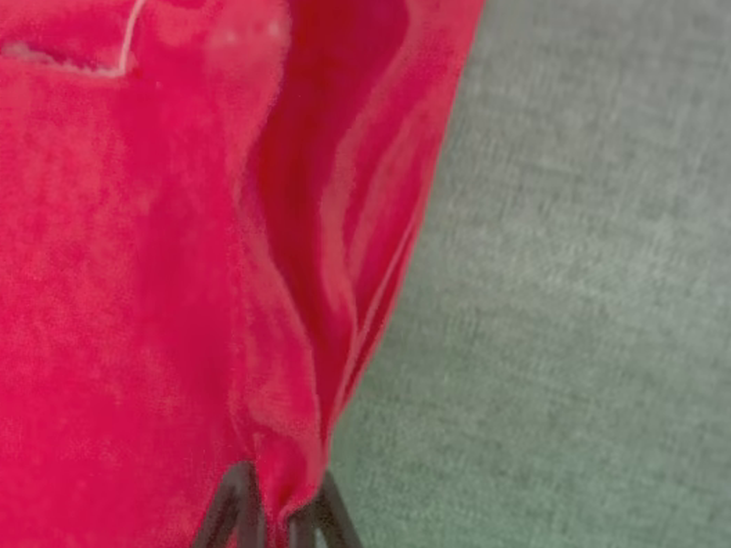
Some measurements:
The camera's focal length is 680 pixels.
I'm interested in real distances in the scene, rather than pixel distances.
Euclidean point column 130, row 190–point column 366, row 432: 2 inches
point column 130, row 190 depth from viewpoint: 4 inches
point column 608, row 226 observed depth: 5 inches
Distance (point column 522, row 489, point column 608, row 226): 2 inches
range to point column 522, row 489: 5 inches
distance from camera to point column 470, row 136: 5 inches
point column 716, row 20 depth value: 5 inches
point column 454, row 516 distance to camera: 5 inches
